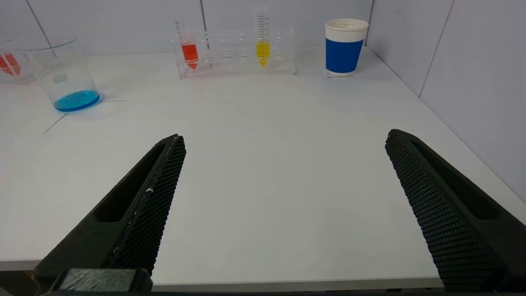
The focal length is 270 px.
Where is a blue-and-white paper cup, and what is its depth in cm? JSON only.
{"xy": [346, 30], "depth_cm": 45.7}
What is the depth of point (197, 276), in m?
0.218
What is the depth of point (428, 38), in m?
0.415
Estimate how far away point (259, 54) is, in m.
0.521
